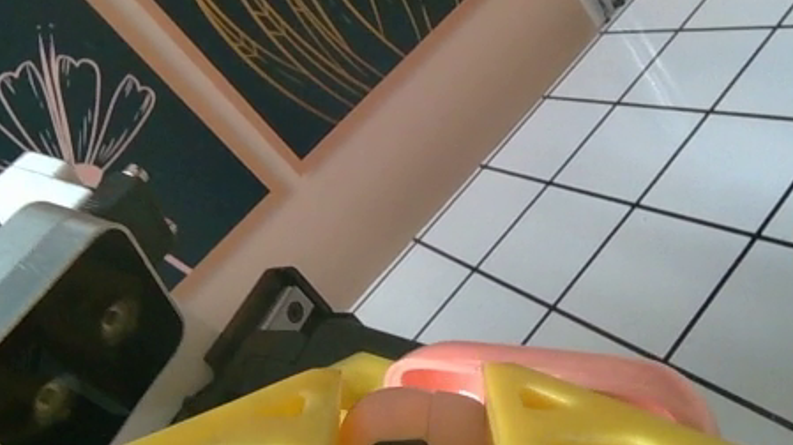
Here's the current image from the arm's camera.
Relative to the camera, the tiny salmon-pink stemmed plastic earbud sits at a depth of 3.4in.
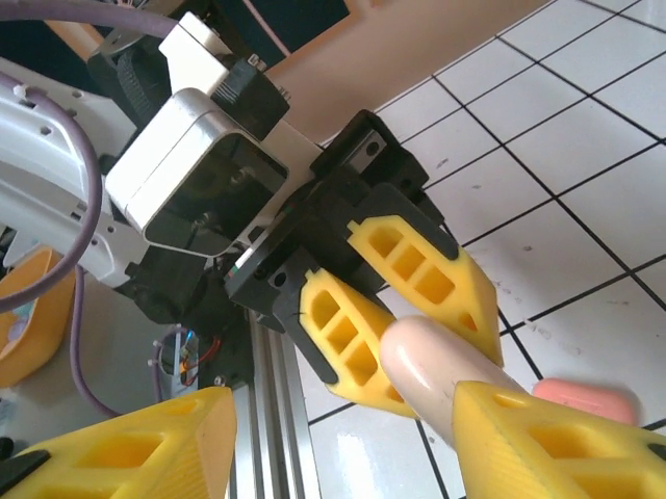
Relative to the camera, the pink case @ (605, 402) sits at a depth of 10.3in.
